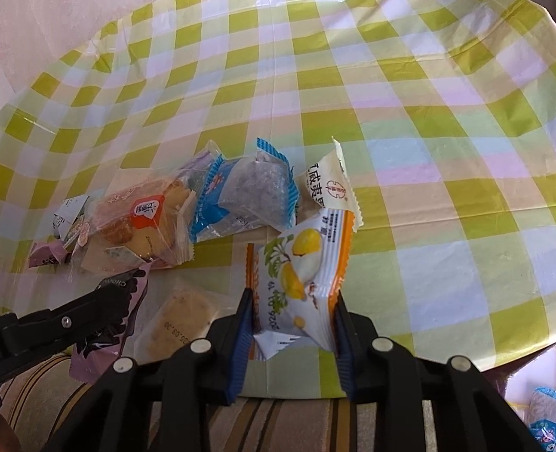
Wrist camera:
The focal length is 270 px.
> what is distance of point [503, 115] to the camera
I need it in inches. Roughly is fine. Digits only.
8
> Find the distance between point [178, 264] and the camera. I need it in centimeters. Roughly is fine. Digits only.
19
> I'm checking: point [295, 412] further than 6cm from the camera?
yes
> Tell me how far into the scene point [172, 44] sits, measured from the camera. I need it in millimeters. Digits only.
405
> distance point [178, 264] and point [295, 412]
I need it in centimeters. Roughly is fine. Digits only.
13
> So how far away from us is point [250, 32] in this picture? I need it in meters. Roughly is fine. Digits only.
0.38
